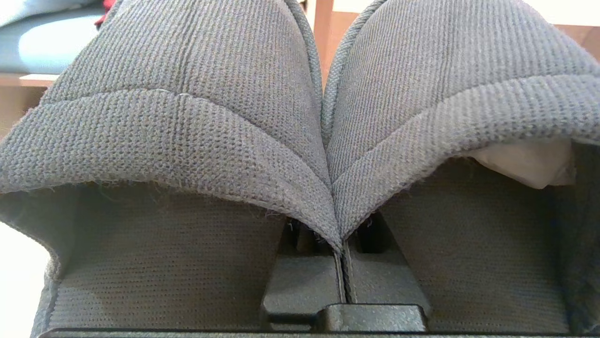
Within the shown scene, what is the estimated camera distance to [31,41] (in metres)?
0.644

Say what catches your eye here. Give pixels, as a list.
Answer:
- slippers [187,107]

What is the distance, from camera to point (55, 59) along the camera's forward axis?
2.190 feet

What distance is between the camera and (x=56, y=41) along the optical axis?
65.0cm
